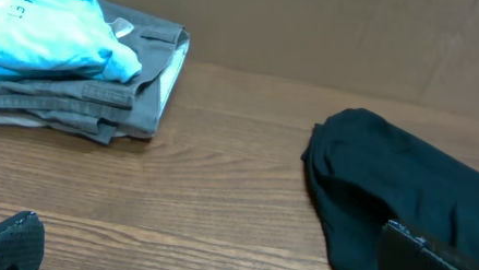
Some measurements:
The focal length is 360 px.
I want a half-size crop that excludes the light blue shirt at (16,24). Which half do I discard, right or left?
Left

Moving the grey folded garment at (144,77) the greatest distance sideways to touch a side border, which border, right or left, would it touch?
Right

